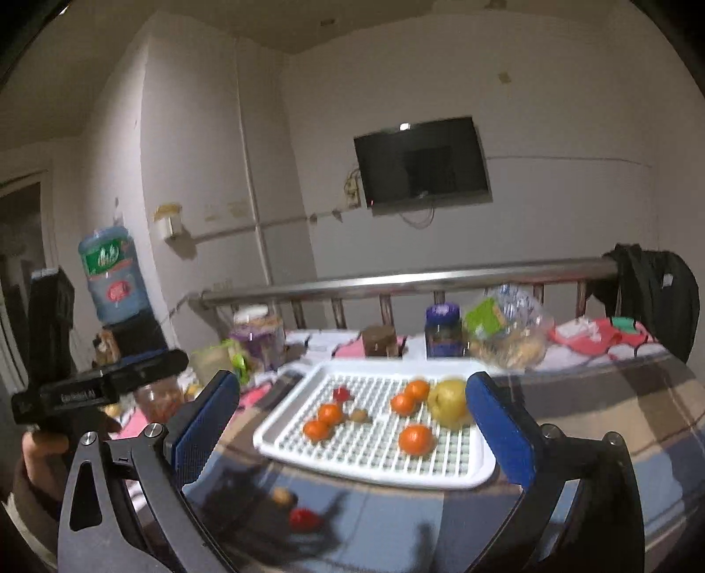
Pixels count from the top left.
- Kindly provide the distance between the white slotted tray at column 365, row 452 and the jar at column 444, row 327. Report lengths in m.
= 0.248
- How far does the camera sit from the jar at column 444, row 327? Report lengths in m.
= 0.449
- What is the longest dimension of the jar at column 444, row 327? Report lengths in m.
= 0.096
